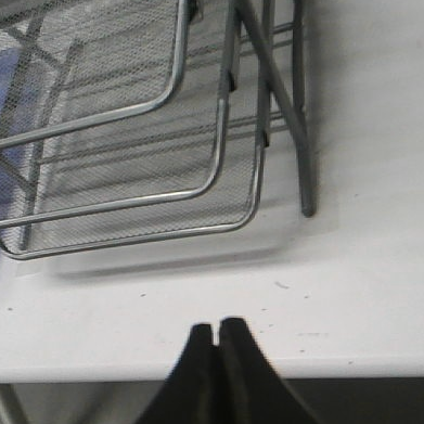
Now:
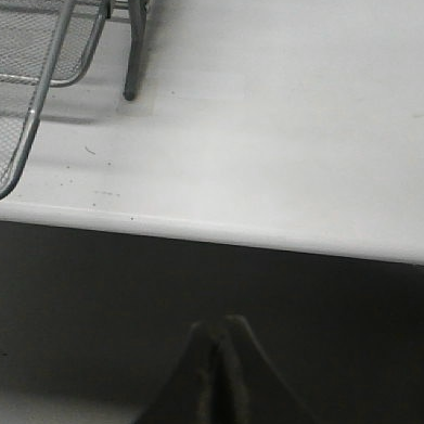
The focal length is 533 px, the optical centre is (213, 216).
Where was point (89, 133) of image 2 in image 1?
[276, 265]
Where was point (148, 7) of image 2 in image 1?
[304, 108]
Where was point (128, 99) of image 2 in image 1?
[308, 215]
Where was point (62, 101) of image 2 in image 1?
[239, 234]
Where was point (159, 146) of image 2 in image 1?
[358, 264]
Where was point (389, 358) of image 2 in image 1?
out of view
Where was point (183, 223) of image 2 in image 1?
[414, 359]
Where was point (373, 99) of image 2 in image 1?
out of view
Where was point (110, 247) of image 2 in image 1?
hidden
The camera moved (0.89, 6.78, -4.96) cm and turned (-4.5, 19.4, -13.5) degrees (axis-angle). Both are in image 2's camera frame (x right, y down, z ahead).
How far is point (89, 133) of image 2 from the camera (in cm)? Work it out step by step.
Same point in image 1: (276, 265)
Lens distortion: small
Without the rotation = (276, 265) rotated by (4.5, -19.4, 13.5) degrees = (86, 215)
Disparity in y = 215 - 133 = 82 px
Pixels from centre = 215 - 216 = -1 px
Depth = (focal length × move down - pixels from centre × move ahead) / disparity = (533 × 6.78 - (-1) × (-4.96)) / 82 = (3613.74 - 4.96) / 82 = 3608.78 / 82 = 44.0 cm
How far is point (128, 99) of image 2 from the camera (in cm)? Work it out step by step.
Same point in image 1: (308, 215)
Lens distortion: small
Without the rotation = (308, 215) rotated by (4.5, -19.4, 13.5) degrees = (130, 174)
Disparity in y = 174 - 99 = 75 px
Pixels from centre = 174 - 216 = -42 px
Depth = (focal length × move down - pixels from centre × move ahead) / disparity = (533 × 6.78 - (-42) × (-4.96)) / 75 = (3613.74 - 208.32) / 75 = 3405.42 / 75 = 45.4 cm
